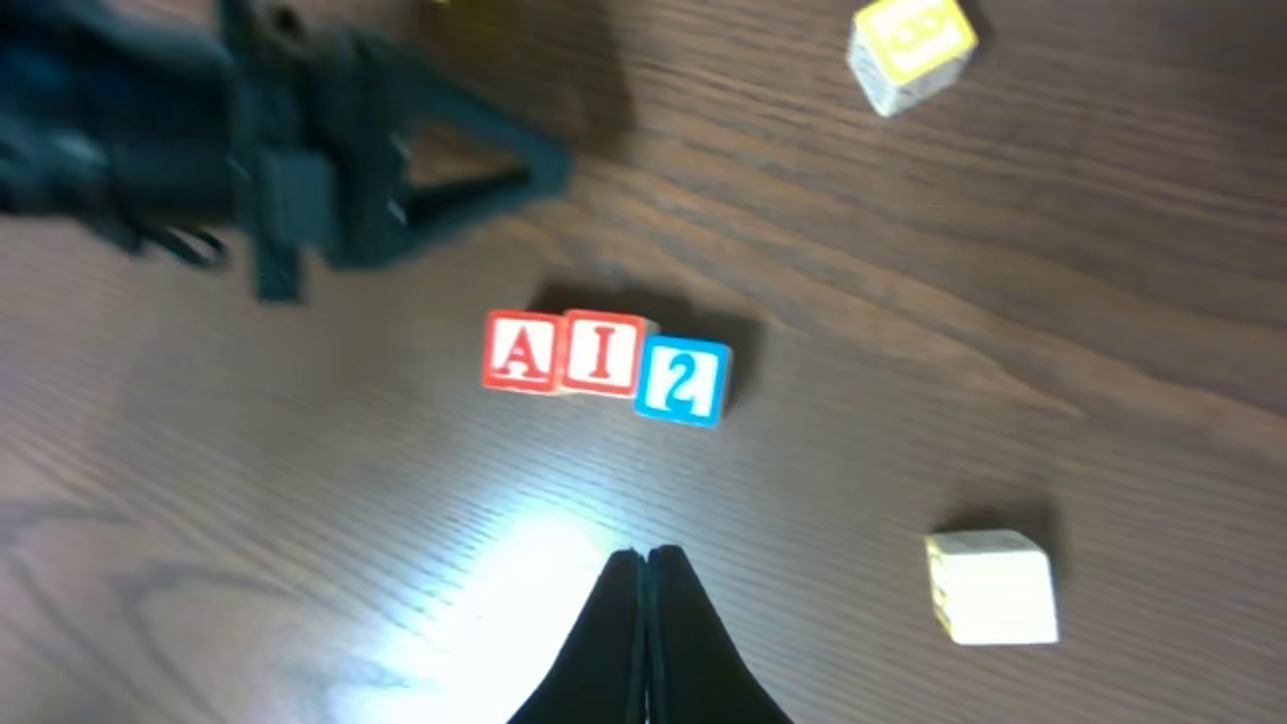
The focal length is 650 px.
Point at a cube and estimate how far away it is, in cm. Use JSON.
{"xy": [686, 371], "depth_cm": 23.3}
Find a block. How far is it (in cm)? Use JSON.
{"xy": [990, 566], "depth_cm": 21.0}
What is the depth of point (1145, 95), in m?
0.231
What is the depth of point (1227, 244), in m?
0.224
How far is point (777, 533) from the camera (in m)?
0.254
